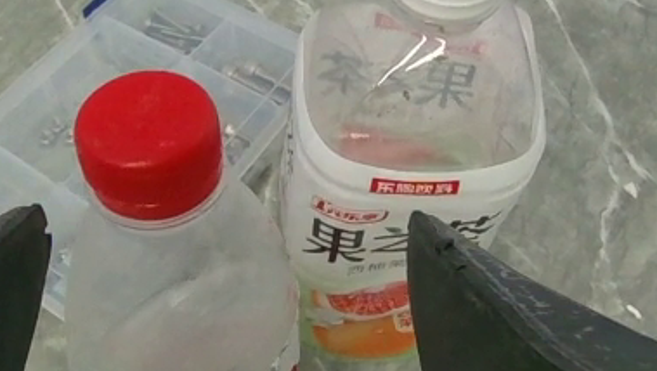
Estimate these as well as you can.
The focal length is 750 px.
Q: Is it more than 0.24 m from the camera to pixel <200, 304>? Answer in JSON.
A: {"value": false}
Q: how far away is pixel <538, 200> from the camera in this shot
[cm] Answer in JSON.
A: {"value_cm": 42.8}
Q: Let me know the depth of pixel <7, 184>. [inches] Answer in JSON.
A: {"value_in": 14.5}
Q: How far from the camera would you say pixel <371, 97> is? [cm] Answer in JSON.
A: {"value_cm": 22.4}
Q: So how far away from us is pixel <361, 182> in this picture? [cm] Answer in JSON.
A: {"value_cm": 23.0}
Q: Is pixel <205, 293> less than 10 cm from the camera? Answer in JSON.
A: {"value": false}
